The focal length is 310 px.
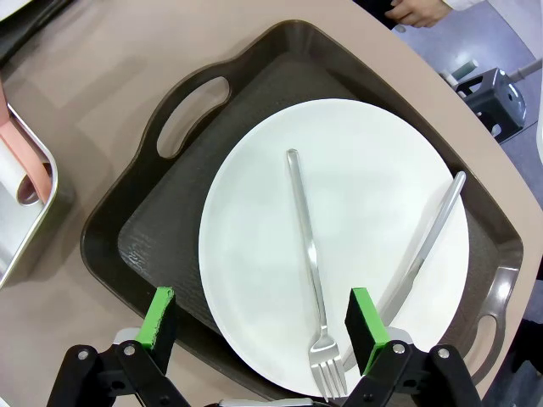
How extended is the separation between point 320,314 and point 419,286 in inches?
3.94

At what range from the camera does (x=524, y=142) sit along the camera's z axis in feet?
4.713

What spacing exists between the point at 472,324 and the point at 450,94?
273mm

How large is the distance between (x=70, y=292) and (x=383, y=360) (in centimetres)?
23.9

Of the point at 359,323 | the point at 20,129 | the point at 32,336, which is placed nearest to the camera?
the point at 359,323

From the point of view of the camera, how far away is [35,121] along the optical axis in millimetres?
217

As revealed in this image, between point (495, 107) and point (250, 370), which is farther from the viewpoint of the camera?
point (495, 107)

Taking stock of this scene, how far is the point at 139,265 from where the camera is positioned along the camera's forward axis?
222 mm

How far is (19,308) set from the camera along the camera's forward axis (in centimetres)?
19.7

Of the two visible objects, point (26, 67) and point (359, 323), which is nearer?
point (359, 323)

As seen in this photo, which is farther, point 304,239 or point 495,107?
point 495,107

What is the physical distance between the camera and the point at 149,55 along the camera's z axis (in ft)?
0.810

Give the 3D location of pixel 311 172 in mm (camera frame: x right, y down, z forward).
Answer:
(32, -30, 248)

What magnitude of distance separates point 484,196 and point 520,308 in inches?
7.35

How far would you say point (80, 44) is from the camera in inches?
9.17

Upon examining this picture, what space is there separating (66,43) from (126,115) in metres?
0.121

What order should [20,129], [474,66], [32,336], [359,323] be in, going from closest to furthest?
[359,323] → [20,129] → [32,336] → [474,66]

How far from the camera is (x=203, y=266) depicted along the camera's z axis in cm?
21.3

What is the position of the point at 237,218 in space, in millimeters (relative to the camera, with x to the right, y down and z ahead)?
(-26, 7, 227)

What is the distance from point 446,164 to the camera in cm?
27.9

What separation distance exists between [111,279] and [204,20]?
251 millimetres

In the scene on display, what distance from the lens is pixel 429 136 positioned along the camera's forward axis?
27.0 cm

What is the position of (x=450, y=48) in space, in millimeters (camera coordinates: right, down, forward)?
(1035, -932, 1406)
